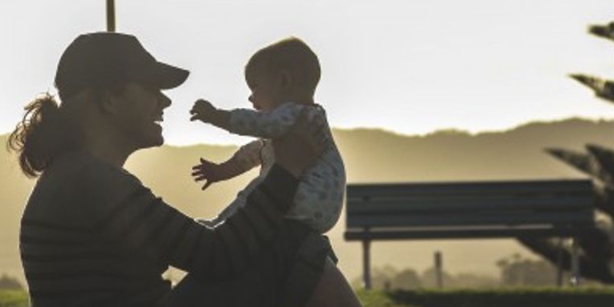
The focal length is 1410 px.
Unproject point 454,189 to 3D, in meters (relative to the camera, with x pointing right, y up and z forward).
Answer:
(1.47, -0.35, 13.95)

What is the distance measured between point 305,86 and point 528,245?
94.1 feet

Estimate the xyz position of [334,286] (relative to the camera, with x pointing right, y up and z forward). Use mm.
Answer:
(77, -366, 3876)

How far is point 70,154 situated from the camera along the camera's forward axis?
145 inches

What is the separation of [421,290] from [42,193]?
8.56 meters

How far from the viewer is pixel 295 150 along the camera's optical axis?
393 cm

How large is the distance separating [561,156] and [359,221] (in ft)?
67.1

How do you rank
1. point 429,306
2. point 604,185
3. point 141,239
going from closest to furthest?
point 141,239, point 429,306, point 604,185

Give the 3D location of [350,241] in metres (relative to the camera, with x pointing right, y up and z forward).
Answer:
(0.42, -0.84, 13.59)

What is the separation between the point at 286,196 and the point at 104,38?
0.65 m

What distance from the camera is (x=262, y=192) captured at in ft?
12.1

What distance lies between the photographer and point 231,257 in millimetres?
3601

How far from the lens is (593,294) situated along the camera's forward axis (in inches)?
451

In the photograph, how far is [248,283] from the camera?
3.71 meters

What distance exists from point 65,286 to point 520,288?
8773mm

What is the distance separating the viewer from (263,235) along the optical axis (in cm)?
364

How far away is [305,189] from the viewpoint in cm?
388

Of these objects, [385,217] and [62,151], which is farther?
[385,217]

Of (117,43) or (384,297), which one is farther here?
(384,297)

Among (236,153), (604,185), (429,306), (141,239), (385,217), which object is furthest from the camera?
(604,185)

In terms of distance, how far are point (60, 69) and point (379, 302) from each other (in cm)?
770

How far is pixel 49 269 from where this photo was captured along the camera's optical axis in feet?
11.9

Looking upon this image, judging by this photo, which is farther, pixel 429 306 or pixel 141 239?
pixel 429 306
